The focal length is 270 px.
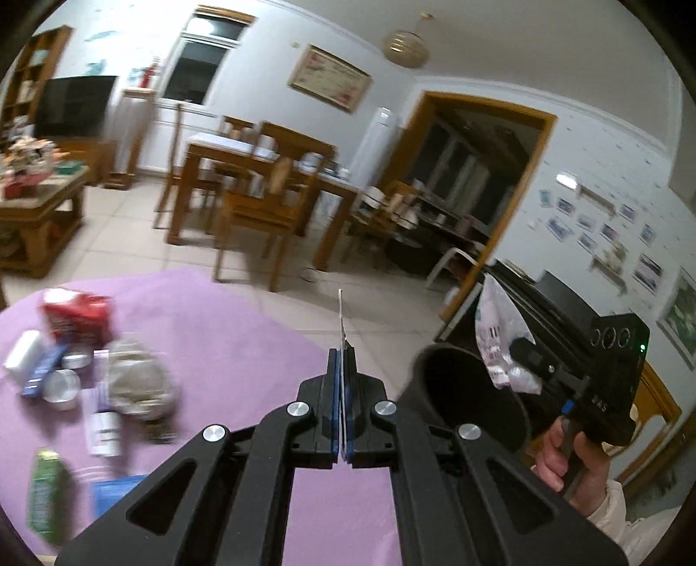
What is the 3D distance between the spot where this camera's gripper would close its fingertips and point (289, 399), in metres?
0.17

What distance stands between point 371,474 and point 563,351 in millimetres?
1686

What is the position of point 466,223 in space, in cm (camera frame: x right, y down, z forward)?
(229.5, -127.3, 450.2)

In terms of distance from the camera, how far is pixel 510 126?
248.6 cm

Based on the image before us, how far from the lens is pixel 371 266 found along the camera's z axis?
3106mm

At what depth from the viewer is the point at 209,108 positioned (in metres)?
2.46

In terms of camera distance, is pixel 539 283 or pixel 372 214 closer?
pixel 539 283

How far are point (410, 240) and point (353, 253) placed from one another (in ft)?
2.31

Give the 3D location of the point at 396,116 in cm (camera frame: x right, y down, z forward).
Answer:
(74.9, -241.4, 308.0)

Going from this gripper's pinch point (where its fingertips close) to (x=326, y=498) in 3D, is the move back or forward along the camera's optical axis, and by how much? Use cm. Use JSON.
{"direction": "forward", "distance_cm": 5.7}

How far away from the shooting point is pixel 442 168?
4.38m

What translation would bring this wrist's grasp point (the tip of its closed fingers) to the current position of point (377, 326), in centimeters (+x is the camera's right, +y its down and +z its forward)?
(27.2, 23.1, 191.7)

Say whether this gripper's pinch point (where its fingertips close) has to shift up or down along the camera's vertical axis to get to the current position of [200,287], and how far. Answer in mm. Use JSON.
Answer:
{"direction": "up", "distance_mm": 41}

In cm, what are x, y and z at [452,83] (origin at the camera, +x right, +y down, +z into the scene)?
(152.0, -285.7, 264.4)

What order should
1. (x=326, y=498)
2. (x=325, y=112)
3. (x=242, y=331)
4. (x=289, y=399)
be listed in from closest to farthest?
(x=326, y=498), (x=289, y=399), (x=242, y=331), (x=325, y=112)

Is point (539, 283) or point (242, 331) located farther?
point (539, 283)

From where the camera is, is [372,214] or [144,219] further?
[372,214]

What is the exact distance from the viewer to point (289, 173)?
1423 mm

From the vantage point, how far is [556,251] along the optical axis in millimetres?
1733

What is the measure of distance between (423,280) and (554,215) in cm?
201.0

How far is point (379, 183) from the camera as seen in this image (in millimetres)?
3802

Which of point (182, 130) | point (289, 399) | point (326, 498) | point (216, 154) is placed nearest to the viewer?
point (326, 498)

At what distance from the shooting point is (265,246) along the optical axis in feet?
7.20

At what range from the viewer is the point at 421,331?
7.554 feet

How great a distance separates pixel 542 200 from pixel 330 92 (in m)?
2.92

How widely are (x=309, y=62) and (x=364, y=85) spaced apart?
87.6cm

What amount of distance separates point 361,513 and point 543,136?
2983mm
